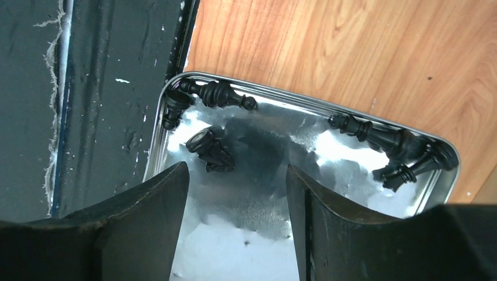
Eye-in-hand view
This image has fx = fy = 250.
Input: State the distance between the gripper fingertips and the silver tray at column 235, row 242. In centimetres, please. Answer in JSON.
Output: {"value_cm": 6.5}
